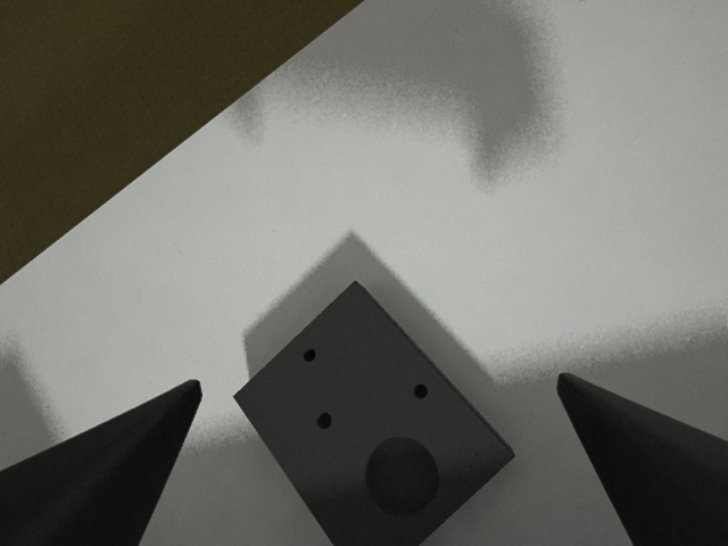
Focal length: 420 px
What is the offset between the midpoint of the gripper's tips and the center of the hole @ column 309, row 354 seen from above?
3.4 centimetres
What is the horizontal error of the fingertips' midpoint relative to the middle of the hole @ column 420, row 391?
0.5 centimetres
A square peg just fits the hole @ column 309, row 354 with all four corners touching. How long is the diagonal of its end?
0.5 centimetres
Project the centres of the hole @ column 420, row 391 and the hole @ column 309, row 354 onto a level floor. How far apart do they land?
3.9 centimetres
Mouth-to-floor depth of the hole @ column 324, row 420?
0.6 centimetres
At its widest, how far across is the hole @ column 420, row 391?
0.4 centimetres
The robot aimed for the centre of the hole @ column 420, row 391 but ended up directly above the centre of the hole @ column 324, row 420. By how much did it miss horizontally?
3.3 centimetres
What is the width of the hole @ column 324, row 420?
0.5 centimetres
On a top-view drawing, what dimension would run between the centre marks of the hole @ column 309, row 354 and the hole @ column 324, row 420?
2.2 centimetres
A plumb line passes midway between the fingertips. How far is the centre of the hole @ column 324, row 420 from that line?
2.9 centimetres
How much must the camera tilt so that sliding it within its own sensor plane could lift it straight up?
70°
